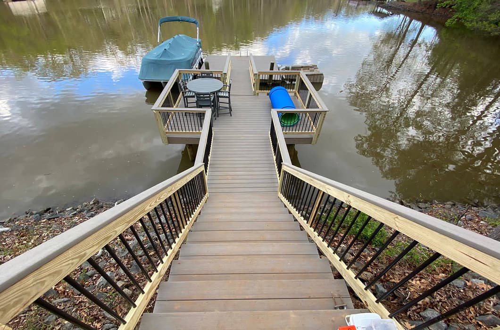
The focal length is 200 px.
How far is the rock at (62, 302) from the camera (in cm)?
259.6
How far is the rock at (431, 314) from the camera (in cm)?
212.9
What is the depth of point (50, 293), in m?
2.691
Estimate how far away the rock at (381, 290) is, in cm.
245.1
